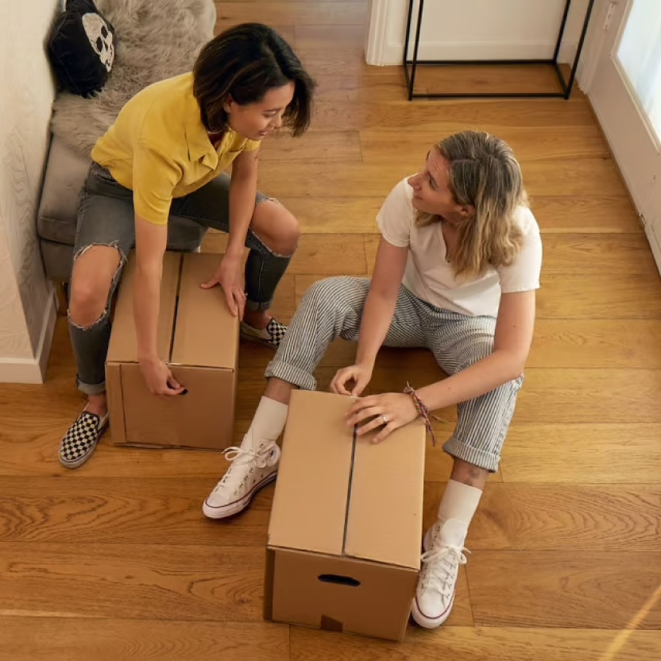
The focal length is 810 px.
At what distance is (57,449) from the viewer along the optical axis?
1.72 m

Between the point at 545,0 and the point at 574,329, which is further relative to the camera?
the point at 545,0

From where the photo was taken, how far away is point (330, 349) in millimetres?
1965

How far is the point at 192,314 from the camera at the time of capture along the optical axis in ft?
5.36

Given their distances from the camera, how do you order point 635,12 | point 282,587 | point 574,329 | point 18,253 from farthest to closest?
1. point 635,12
2. point 574,329
3. point 18,253
4. point 282,587

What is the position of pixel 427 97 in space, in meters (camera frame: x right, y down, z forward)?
(0.33, -0.79, 2.73)

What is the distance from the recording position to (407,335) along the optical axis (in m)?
1.78

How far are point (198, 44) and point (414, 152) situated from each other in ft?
2.41

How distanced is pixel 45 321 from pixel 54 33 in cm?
68

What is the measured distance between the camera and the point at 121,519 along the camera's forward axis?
162 cm

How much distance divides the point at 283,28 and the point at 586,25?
1.07 metres

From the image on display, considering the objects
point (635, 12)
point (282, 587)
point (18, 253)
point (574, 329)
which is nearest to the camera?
point (282, 587)

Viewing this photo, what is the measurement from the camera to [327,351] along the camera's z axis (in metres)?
1.97

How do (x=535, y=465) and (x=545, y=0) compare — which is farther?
(x=545, y=0)

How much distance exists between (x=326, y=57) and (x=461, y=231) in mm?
1618

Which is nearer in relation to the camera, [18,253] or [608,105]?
[18,253]

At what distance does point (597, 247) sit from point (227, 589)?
1.40 meters

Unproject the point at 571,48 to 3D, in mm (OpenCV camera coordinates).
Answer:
(853, -999, 2861)

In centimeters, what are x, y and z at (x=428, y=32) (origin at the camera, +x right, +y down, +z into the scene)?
(34, -103, 279)

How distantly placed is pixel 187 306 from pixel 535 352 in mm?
882

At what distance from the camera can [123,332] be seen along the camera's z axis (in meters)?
1.58

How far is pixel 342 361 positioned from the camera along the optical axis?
195cm

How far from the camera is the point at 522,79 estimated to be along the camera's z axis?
2.83 metres
